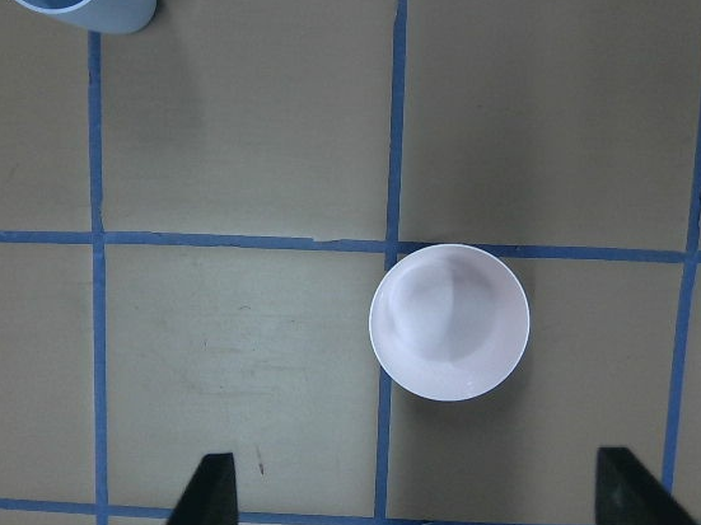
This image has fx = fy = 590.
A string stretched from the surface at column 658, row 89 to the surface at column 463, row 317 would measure 23.3 centimetres.
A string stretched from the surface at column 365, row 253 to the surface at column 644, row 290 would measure 22.7 centimetres.
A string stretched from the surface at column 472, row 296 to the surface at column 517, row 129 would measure 13.7 centimetres.
